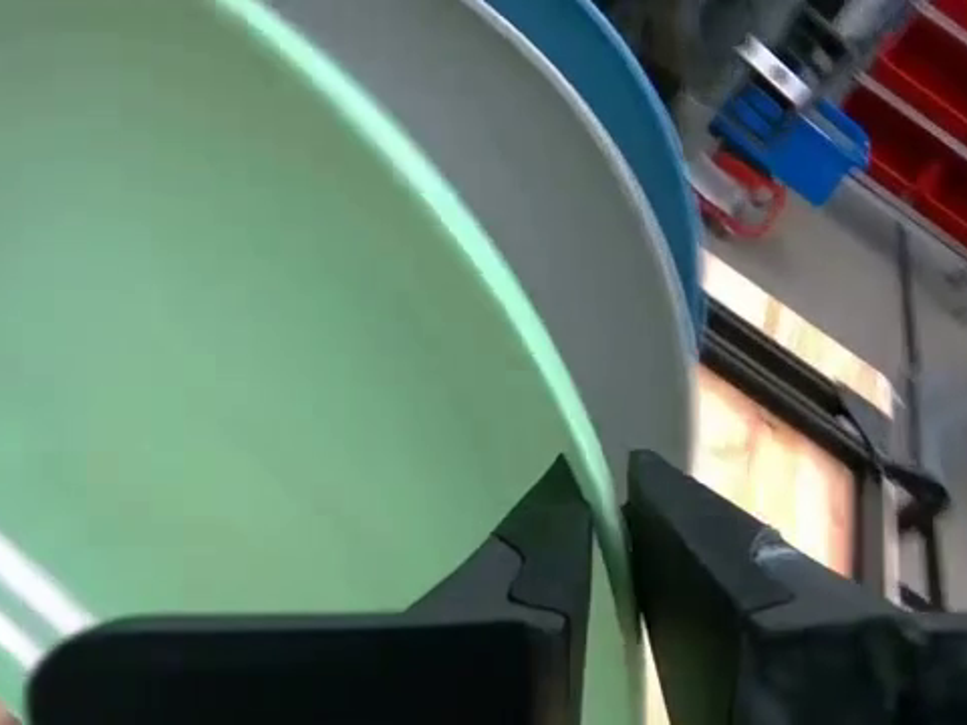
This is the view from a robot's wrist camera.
the light green plate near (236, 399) depth (from camera) ... 128 millimeters.
the light green plate offset above or below gripper aim (wrist camera) ... 4 millimeters up.
required lateral move for the light green plate ... Left.
